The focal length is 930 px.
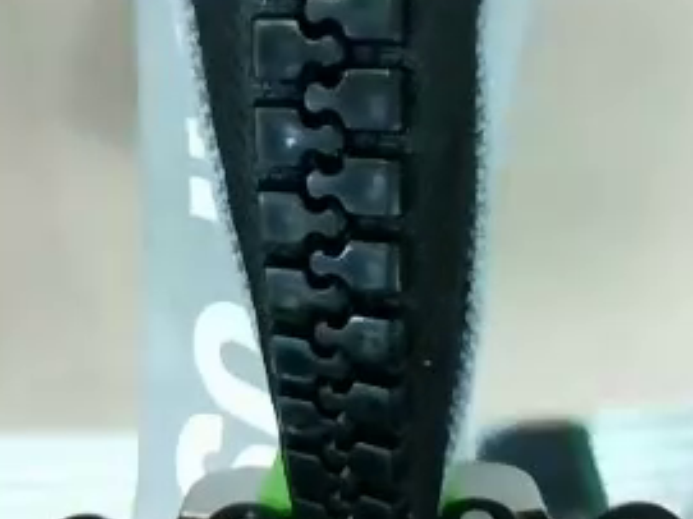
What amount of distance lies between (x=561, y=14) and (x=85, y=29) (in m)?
0.119

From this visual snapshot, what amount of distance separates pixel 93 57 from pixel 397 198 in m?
0.163

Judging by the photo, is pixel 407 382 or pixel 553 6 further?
pixel 553 6

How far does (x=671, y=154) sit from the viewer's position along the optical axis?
26.0 cm

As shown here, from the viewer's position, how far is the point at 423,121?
78 millimetres

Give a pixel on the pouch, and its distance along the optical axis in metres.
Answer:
[356,67], 0.075 metres

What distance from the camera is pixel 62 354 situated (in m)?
0.292

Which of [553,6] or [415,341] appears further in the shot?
[553,6]

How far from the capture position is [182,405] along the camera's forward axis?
183mm

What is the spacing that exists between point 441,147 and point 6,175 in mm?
194

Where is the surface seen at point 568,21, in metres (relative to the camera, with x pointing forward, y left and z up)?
(0.229, -0.057, 0.060)

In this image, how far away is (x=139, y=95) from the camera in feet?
0.709

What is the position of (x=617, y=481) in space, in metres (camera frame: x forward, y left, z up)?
(0.595, -0.180, -0.150)

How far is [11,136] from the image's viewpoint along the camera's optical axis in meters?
0.236

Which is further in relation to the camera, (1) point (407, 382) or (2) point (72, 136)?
(2) point (72, 136)

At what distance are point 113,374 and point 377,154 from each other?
239 mm

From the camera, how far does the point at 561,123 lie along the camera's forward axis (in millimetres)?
249

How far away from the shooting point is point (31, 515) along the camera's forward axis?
1.930ft
